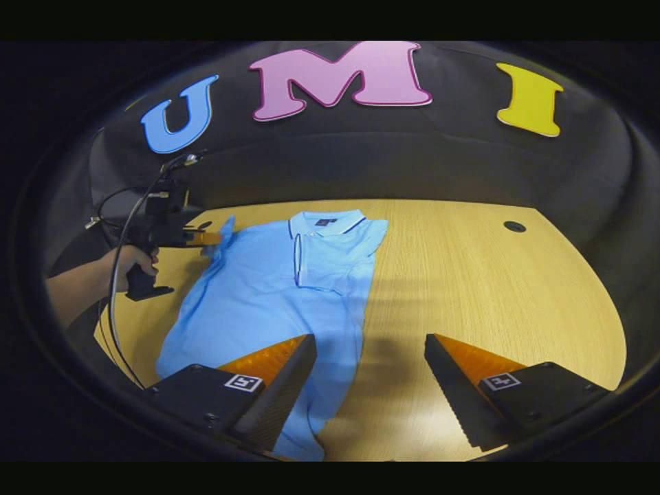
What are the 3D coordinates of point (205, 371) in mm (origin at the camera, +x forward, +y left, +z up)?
(74, 61, -63)

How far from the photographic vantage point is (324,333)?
0.271 metres

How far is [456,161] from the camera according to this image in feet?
1.497

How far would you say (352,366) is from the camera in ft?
0.729

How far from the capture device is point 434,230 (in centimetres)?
44.5

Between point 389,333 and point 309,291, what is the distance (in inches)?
5.85

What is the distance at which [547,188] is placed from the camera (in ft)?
1.301

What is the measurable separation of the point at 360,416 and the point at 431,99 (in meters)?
0.643

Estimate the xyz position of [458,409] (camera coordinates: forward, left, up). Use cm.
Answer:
(6.3, -5.6, -8.9)

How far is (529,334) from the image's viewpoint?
18.6cm

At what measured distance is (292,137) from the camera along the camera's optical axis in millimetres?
503

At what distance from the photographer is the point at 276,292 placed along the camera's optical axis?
1.152 feet

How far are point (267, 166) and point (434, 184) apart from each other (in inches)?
19.01

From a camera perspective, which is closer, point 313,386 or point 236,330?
point 313,386

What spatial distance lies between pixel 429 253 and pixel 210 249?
0.468 meters

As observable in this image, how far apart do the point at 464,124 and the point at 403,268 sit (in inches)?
16.50

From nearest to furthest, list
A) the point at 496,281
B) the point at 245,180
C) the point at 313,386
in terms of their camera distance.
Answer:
1. the point at 313,386
2. the point at 496,281
3. the point at 245,180

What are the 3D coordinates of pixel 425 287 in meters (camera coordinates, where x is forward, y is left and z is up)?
(0.312, -0.147, -0.072)

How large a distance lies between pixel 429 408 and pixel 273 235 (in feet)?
1.569

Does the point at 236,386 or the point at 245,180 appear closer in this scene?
the point at 236,386

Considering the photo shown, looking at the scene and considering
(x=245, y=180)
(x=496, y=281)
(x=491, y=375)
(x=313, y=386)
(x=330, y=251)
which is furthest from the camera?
(x=245, y=180)

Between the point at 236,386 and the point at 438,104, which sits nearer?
the point at 236,386

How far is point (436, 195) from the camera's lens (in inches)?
21.90
